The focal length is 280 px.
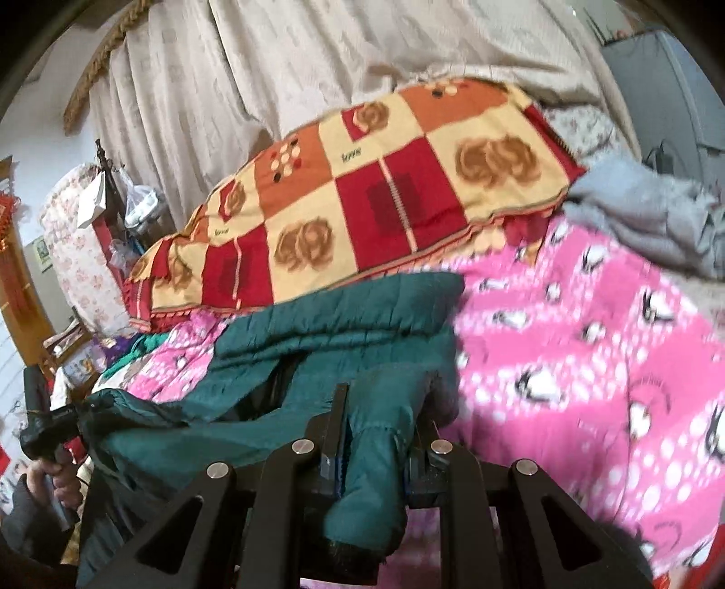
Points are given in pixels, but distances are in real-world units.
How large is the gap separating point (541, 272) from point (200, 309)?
89.2cm

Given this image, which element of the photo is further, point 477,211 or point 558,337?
point 477,211

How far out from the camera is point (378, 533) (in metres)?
0.06

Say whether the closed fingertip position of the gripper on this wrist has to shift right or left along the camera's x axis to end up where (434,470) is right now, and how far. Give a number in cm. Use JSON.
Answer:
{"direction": "right", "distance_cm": 2.0}

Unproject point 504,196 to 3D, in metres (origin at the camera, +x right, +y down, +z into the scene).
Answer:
(0.285, -0.257, 0.482)

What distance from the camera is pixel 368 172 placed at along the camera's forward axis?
62.8 centimetres

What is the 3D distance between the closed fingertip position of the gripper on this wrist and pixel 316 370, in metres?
0.22

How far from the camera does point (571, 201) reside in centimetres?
37.5

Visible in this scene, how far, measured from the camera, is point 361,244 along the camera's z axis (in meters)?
0.64

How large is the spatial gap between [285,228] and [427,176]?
0.42m

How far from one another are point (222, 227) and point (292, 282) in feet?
1.28

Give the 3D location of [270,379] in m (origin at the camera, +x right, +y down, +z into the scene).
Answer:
(-0.127, 0.077, 0.353)

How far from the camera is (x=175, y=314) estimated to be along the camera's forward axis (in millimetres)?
745

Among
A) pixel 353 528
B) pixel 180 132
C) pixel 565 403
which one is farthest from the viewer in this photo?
pixel 180 132

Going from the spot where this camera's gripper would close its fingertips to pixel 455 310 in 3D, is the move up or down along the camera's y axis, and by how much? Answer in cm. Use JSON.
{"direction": "up", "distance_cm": 5.5}

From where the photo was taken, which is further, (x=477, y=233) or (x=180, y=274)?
(x=180, y=274)

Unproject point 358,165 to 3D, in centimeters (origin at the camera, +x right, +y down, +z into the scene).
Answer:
(-1.9, -40.0, 63.6)

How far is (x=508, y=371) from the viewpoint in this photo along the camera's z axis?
0.26 m

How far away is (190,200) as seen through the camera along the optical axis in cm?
106.5

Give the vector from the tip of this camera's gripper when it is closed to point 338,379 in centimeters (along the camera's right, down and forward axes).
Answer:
(-3.2, 3.0, 18.4)

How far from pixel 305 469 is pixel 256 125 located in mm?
1181

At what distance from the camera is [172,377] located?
64.5 cm

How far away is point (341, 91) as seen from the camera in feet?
2.30

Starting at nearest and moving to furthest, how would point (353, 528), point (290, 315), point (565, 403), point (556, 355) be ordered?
point (353, 528) < point (565, 403) < point (556, 355) < point (290, 315)

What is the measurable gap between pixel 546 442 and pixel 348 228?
0.61 meters

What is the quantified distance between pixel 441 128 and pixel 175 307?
0.91 meters

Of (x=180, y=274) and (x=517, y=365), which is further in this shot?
(x=180, y=274)
